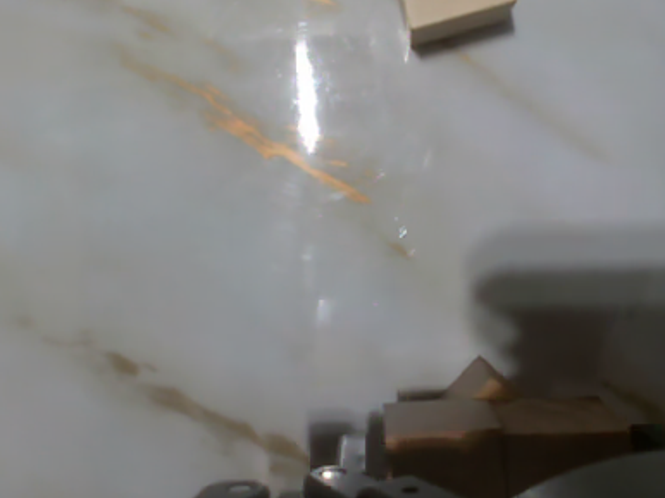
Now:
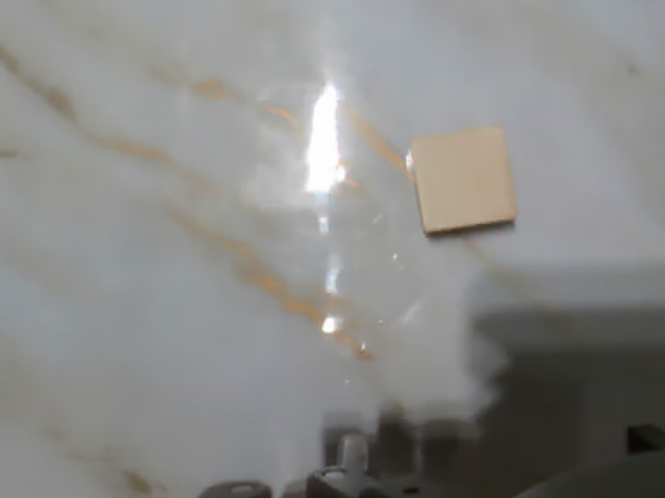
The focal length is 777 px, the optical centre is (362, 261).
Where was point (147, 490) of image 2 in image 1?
[134, 371]
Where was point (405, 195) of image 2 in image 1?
[386, 9]
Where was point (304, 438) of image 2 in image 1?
[300, 297]
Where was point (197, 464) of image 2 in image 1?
[185, 338]
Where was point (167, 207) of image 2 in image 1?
[119, 52]
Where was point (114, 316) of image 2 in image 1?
[74, 183]
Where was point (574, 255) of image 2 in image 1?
[584, 57]
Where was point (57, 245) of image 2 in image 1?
[1, 109]
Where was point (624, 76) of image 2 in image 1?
out of view
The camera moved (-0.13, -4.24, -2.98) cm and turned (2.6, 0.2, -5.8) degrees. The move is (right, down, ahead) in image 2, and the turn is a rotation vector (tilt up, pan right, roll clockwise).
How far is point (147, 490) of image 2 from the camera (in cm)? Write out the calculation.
Match in image 1: (134, 371)
Lens distortion: small
Without the rotation = (134, 371) rotated by (-2.6, -0.2, 5.8) degrees = (118, 383)
Shift in y = 383 − 490 = -107 px
Pixels from centre = 383 − 261 = 122 px
Depth = (focal length × move down − pixels from centre × move ahead) ÷ shift = (777 × (-4.24) − 122 × (-2.98)) ÷ (-107) = (-3294.48 − (-363.56)) ÷ (-107) = -2930.92 ÷ (-107) = 27.4 cm
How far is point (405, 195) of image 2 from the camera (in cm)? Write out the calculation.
Match in image 1: (386, 9)
Lens distortion: small
Without the rotation = (386, 9) rotated by (-2.6, -0.2, 5.8) degrees = (406, 51)
Shift in y = 51 − 195 = -144 px
Pixels from centre = 51 − 261 = -210 px
Depth = (focal length × move down − pixels from centre × move ahead) ÷ shift = (777 × (-4.24) − (-210) × (-2.98)) ÷ (-144) = (-3294.48 − 625.8) ÷ (-144) = -3920.28 ÷ (-144) = 27.2 cm
